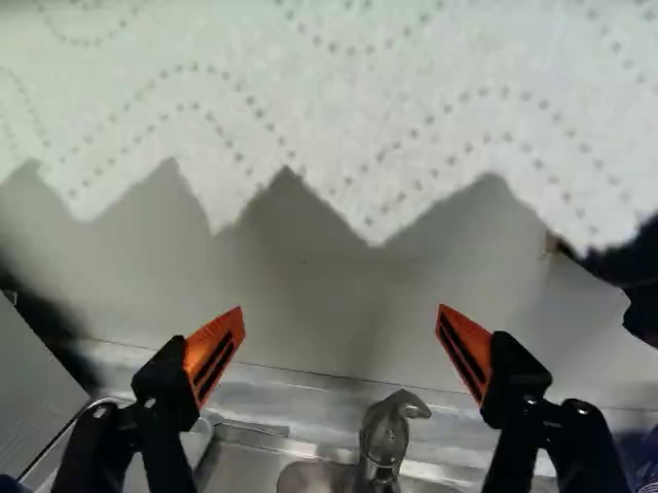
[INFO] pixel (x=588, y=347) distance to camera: 29 centimeters
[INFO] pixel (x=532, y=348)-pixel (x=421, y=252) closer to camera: pixel (x=421, y=252)
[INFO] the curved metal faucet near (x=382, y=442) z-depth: 23 centimeters
